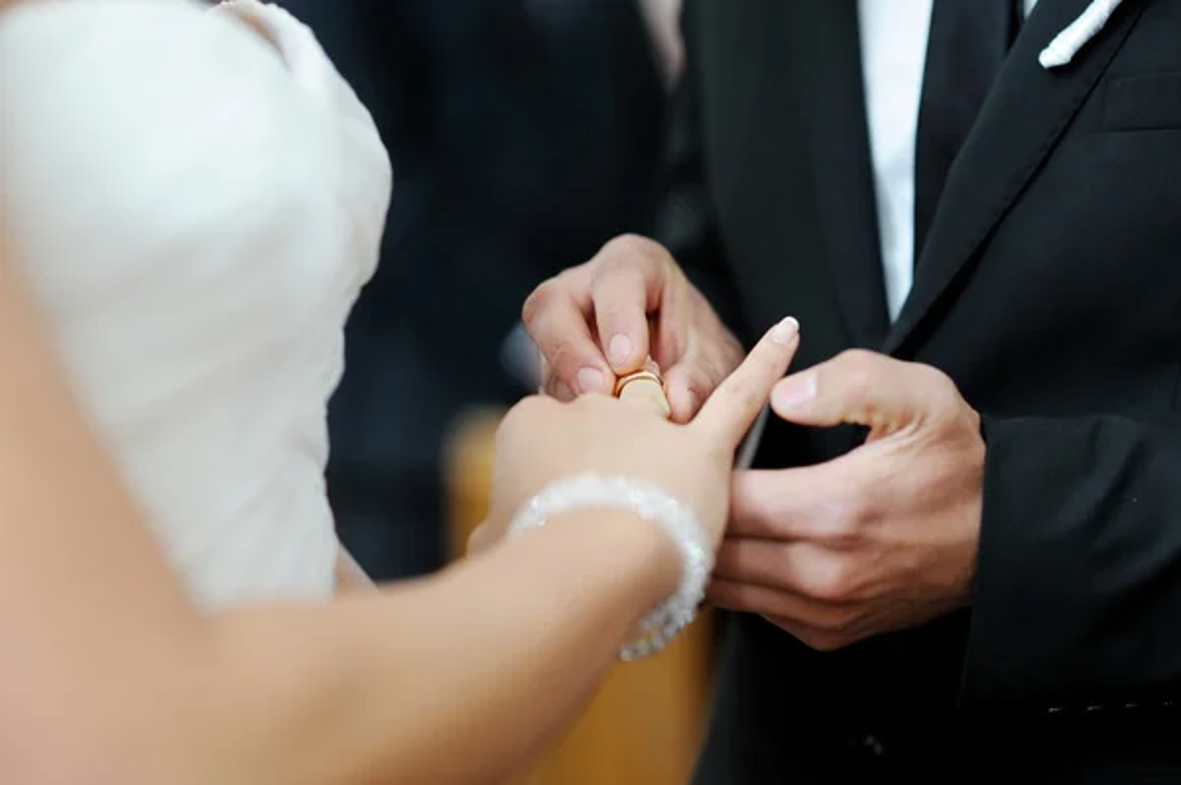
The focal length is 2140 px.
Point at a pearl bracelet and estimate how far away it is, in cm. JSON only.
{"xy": [650, 512], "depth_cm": 69.9}
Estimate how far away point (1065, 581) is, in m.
0.822
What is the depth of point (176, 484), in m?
0.672
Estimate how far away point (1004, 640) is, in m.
0.833
